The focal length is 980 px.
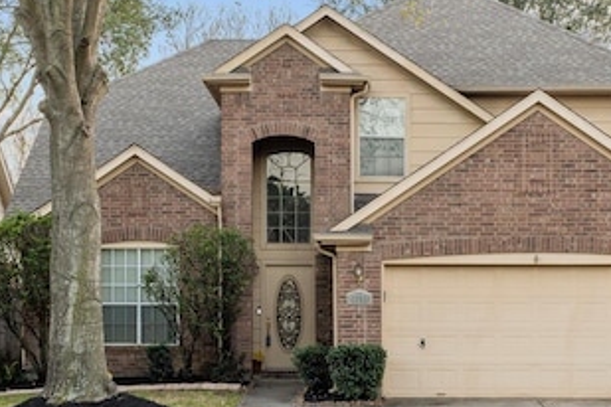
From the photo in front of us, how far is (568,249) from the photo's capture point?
47.6ft

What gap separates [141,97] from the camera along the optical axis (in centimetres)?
2133

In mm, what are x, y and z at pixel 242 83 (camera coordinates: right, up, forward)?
(-1096, 2088, 17119)

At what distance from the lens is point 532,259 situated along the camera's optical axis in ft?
47.9

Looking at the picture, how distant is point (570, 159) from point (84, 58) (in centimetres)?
714

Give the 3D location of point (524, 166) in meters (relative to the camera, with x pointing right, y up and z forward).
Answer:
(3.31, 0.55, 14.55)

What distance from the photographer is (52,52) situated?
12407mm

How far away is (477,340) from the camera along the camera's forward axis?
14.7m

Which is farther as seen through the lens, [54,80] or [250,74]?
[250,74]

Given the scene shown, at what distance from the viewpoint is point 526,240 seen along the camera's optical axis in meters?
14.5

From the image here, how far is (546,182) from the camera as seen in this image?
572 inches

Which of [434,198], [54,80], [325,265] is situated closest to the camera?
[54,80]

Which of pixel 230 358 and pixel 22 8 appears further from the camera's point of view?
pixel 230 358

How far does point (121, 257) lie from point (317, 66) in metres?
4.80

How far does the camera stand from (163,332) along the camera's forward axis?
17.2 m

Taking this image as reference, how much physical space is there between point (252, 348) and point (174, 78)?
7327 mm

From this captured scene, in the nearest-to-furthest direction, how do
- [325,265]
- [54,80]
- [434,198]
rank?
[54,80] → [434,198] → [325,265]

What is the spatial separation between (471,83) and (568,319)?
5.71 m

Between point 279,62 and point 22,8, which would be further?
point 279,62

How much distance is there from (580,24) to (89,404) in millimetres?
23764

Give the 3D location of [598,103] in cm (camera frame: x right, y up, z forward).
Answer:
(568, 194, 1861)

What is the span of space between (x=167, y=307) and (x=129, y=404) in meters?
4.39

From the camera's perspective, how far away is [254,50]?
17080 mm
